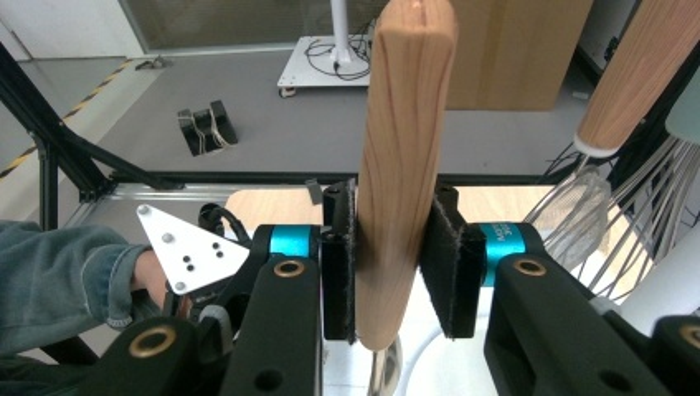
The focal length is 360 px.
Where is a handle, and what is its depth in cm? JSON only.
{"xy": [415, 50], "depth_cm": 6.8}
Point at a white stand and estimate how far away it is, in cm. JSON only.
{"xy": [299, 75], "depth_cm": 200.1}
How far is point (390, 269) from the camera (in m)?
0.100
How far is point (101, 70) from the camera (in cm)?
242.0
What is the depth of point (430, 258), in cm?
9.4
